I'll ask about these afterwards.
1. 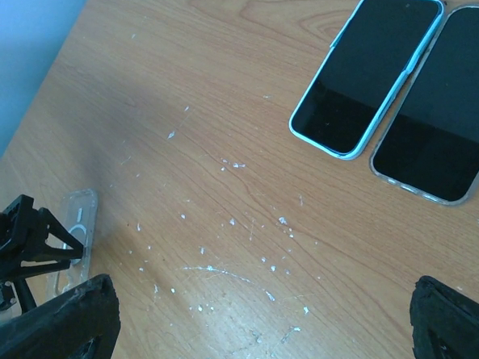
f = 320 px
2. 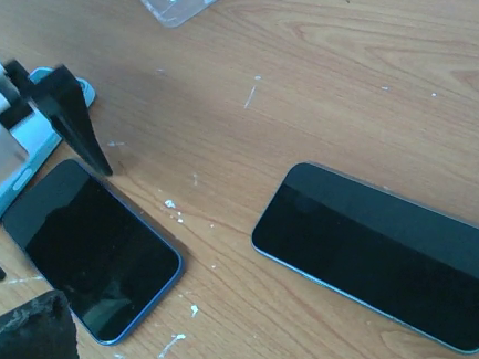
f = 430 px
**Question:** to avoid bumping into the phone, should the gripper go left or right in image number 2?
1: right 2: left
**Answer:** 2: left

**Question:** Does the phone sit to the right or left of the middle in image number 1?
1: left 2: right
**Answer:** 2: right

